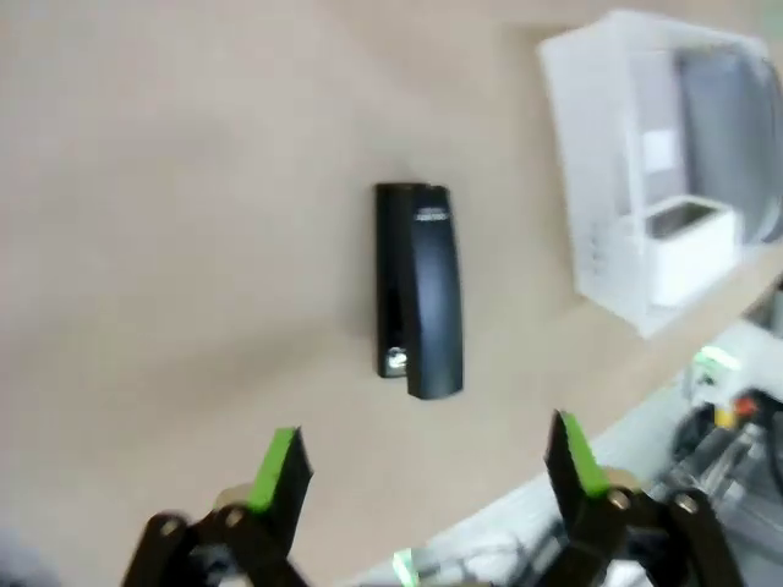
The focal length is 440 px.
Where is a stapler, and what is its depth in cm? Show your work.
Pixel: (419, 290)
Endpoints: (416, 183), (421, 398)
Apparent size = √((421 − 416)² + (398 − 183)²) = 215 px
Real size ≈ 11.5 cm
Distance = focal length × real size ÷ apparent size = 440 × 11.5 ÷ 215 = 23.5 cm
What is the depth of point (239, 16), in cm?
18.2
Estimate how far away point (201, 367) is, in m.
0.231
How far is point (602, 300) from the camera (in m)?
0.311
